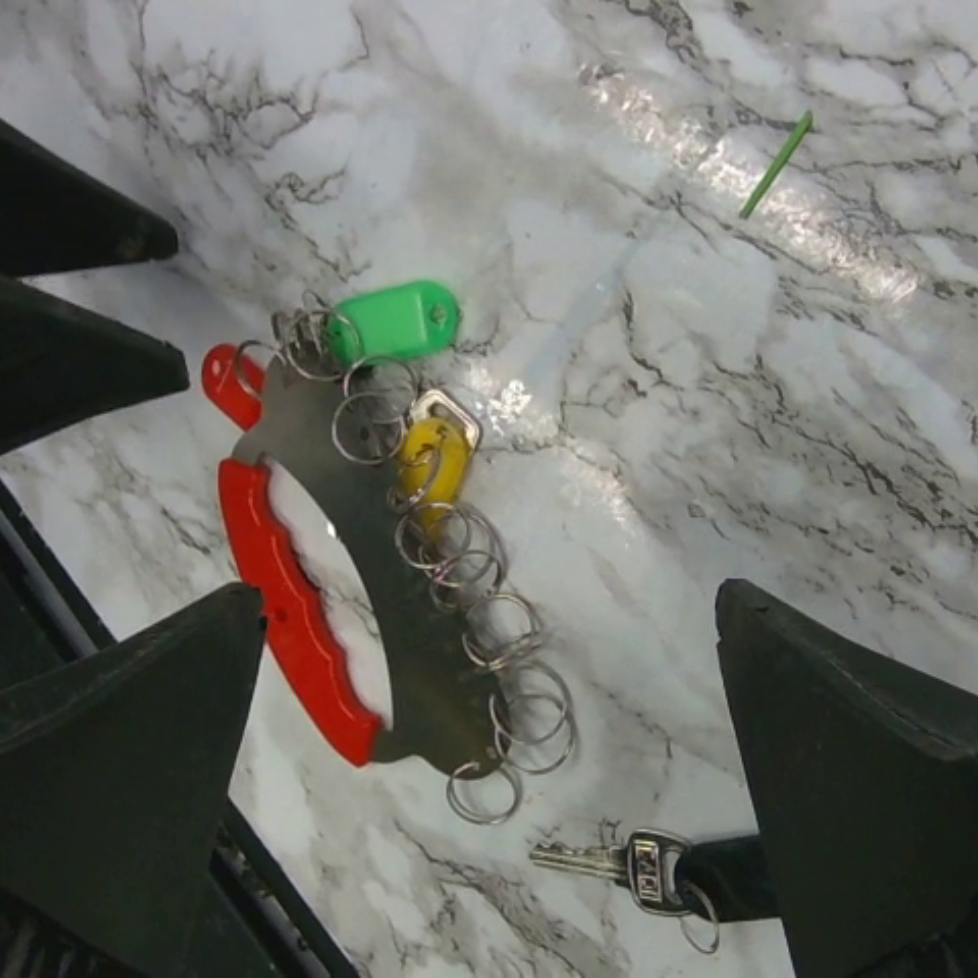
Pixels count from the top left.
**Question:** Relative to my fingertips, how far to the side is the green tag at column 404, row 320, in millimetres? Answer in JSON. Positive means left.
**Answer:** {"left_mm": 28}

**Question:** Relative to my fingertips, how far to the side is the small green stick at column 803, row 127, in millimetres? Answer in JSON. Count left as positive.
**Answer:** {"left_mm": -77}

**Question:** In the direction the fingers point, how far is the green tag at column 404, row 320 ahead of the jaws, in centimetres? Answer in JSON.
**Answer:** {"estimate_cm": 11.9}

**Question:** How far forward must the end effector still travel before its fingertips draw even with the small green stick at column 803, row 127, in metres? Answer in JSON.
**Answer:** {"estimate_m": 0.111}

